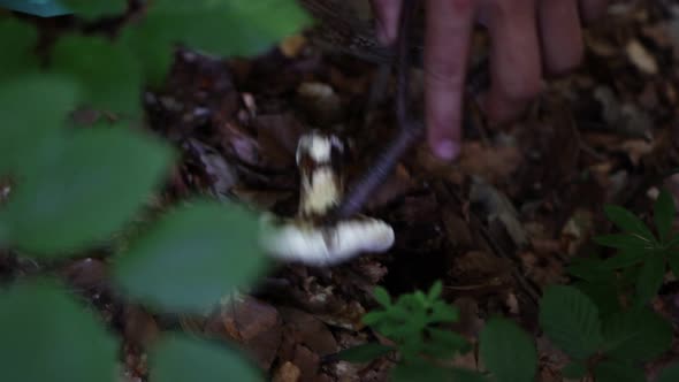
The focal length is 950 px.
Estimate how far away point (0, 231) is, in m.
0.42
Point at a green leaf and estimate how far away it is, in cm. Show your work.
Pixel: (192, 258)
Edges: (117, 283), (257, 234)
Apparent size = sqrt((257 - 117)**2 + (283 - 234)**2) = 148 px
True size ~ 6.5 cm
Depth = focal length * true size / apparent size = 950 * 6.5 / 148 = 41.7 cm
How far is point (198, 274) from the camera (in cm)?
41.8
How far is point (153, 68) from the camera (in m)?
0.50
